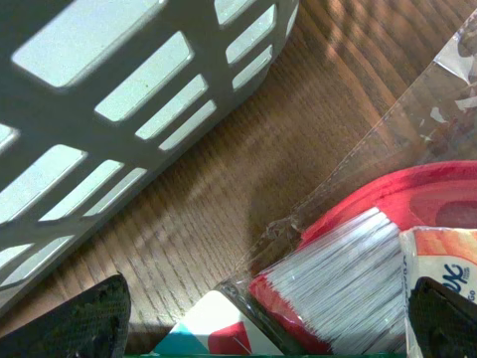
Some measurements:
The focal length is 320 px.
Does reaching the red brush mean moving the hand left or right?
For alignment with the red brush, the direction of travel is right.
Work out how much the end effector should move sideways and vertically to point at the grey basket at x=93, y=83. Answer in centimeters.
The alignment correction needed for the grey basket in the end effector's frame is 3.4 cm to the left and 6.1 cm up.
Along the gripper's pointing direction, how far is the fingertip plane from the red brush, in centimeters?
Only counting the approach direction, the red brush is forward of the fingertip plane by 6.6 cm.
distance camera the grey basket
Answer in centimeters.
Looking through the camera, the grey basket is about 6.4 cm away.
